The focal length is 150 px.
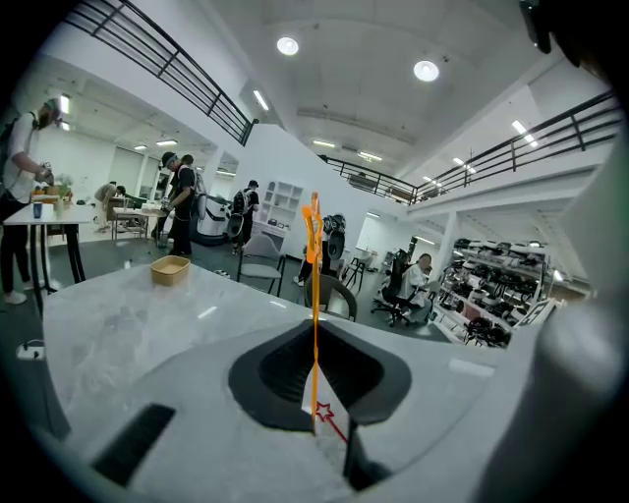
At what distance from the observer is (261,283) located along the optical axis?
91.80 inches

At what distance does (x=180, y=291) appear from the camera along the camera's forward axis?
40.0 cm

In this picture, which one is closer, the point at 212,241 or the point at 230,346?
the point at 230,346

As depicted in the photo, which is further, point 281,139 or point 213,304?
point 281,139

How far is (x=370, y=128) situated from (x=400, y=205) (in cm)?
356.8

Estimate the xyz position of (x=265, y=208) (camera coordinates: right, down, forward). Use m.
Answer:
(-1.300, -1.020, 3.757)

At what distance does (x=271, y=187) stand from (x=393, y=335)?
3974 millimetres

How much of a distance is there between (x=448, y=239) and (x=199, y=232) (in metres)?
5.32

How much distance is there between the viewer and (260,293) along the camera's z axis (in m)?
0.60

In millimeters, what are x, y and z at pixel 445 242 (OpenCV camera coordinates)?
(2863, -108, 2630)

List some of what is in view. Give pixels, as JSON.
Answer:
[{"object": "orange star stick", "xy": [315, 294]}]

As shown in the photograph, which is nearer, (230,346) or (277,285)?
(230,346)

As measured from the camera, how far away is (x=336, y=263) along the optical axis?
11.624ft

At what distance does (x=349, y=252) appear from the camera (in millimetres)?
3636

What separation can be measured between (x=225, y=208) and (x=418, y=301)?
169.63 inches

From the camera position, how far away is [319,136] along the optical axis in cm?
664.6

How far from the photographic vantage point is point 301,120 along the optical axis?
5824 mm

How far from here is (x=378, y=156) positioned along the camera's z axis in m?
6.52
